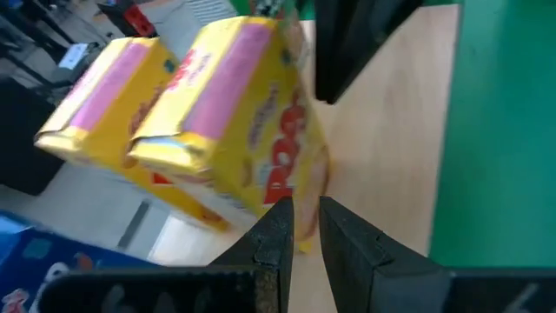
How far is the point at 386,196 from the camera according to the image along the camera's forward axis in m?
0.19

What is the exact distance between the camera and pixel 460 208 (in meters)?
0.20

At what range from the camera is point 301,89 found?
144mm

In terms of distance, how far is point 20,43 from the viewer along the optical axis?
309.6 centimetres

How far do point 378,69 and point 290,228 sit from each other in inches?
8.16

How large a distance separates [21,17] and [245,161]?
3.80m

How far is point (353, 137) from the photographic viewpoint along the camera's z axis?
0.715 feet

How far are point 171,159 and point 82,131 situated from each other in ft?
0.19

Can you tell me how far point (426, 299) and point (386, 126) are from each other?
188mm

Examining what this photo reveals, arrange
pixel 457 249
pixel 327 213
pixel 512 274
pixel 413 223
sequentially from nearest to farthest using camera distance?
pixel 512 274
pixel 327 213
pixel 413 223
pixel 457 249

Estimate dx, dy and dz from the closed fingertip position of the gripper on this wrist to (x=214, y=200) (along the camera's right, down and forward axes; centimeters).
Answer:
(-3.9, -0.1, 1.2)

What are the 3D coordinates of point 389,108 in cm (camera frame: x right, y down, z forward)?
(8.5, -4.0, 22.0)

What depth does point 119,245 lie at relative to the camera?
1.40m

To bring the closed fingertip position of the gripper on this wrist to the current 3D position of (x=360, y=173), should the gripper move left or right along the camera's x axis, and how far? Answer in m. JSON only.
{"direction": "right", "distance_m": 0.047}

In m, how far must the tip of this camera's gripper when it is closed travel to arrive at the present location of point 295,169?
0.04

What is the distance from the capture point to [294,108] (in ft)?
0.46

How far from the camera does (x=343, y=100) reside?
9.44 inches

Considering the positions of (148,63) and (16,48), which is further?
(16,48)

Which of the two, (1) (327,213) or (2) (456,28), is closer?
(1) (327,213)

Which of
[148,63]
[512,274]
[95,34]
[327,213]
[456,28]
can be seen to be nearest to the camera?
[512,274]

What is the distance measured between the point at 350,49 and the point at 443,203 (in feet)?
0.50

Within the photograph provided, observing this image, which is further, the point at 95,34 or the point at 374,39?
the point at 95,34

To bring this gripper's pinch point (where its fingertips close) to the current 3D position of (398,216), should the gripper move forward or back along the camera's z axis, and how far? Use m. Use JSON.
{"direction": "forward", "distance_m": 0.068}

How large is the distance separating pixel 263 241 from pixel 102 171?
0.384ft

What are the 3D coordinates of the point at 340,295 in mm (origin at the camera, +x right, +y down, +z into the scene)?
(17, 38, 78)

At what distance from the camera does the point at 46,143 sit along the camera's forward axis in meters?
0.13

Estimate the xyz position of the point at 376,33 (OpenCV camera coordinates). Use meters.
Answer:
(0.040, -0.053, 0.117)
